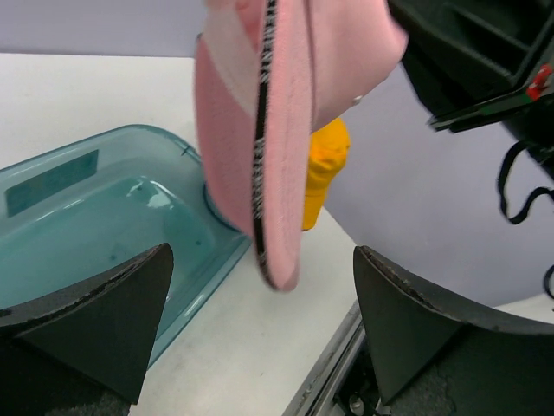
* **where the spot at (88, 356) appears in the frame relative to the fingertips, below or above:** below
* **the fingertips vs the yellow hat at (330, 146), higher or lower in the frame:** lower
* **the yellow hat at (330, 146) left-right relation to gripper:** right
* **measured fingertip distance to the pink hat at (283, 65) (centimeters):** 8
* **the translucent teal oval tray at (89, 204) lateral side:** left
